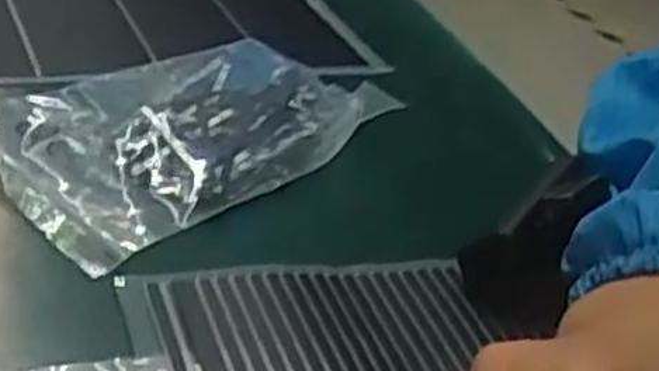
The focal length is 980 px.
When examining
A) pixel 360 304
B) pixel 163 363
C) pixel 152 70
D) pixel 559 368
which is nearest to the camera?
pixel 559 368

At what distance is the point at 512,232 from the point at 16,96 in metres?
0.238

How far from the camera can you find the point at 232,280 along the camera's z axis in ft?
1.193

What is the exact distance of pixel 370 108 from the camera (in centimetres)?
47.4

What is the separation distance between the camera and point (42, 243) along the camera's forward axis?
0.369 m

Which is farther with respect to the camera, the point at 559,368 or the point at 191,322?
the point at 191,322

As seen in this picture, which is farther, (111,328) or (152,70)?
(152,70)

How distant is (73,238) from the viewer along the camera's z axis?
0.373m

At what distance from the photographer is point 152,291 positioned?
0.351m

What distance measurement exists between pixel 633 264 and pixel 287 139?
17.1 cm

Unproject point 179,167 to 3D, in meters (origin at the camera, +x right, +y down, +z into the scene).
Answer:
(-0.063, -0.007, 0.406)

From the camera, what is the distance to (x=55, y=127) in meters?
0.432

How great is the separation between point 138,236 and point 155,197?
0.028 meters

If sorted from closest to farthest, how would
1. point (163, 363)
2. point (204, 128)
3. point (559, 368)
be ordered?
point (559, 368) → point (163, 363) → point (204, 128)

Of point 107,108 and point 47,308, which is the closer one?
point 47,308

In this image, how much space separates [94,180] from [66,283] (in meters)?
0.064

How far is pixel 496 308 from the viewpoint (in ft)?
1.260

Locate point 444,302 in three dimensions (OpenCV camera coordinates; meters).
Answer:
(0.046, 0.046, 0.389)

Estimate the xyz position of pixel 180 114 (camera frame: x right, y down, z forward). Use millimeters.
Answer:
(-67, -32, 438)

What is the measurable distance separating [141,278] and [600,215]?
0.546 feet

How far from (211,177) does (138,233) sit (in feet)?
0.146

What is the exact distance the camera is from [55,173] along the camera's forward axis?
1.326 ft

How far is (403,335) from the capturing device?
1.195 feet
